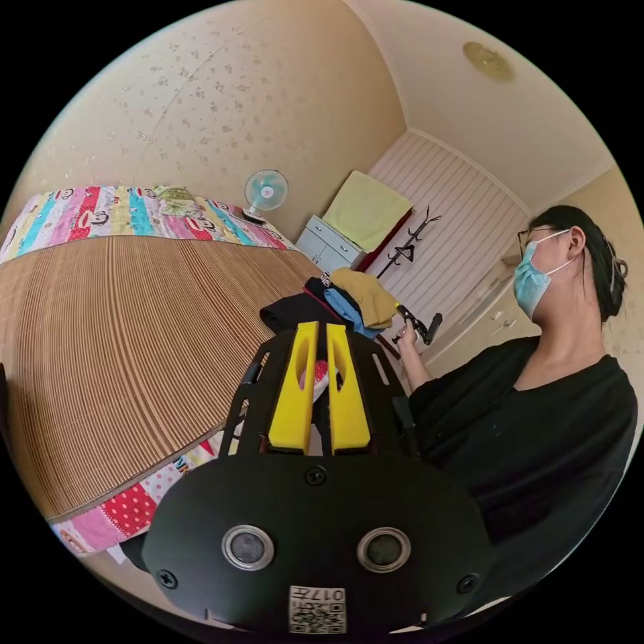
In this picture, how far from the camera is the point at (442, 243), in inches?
92.6 inches.
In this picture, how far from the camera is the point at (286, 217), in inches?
93.0 inches.
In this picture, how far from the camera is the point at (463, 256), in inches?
88.7 inches.
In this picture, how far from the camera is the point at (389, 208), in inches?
90.7 inches.
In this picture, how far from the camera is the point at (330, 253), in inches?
105.1 inches.
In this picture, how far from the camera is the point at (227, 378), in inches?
20.0 inches.
